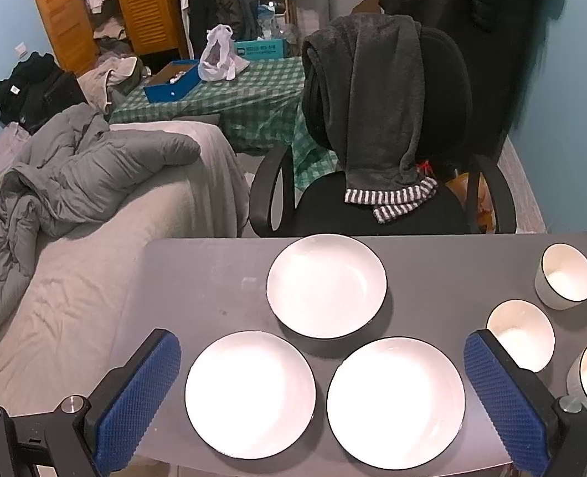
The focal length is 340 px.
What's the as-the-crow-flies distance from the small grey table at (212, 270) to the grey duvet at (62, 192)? 81.8 centimetres
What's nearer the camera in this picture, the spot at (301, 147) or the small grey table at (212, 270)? the small grey table at (212, 270)
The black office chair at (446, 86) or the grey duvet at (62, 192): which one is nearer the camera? the black office chair
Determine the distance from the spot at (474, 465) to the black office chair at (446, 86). 81.2 centimetres
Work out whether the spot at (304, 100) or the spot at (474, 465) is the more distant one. the spot at (304, 100)
